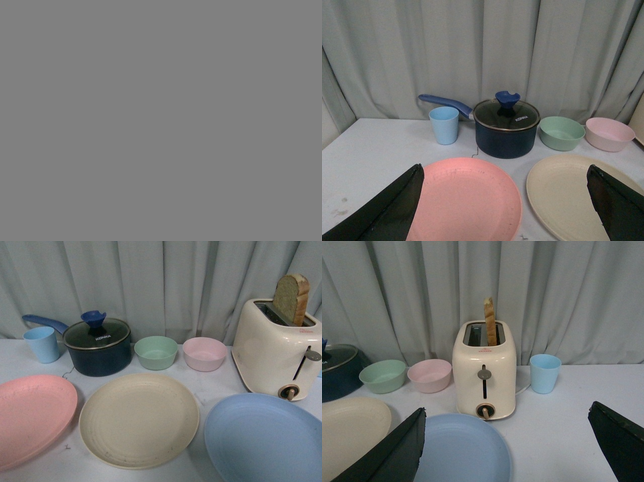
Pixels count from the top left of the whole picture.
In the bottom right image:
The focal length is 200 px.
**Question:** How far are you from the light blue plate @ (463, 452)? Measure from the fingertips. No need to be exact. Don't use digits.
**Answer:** three hundred five millimetres

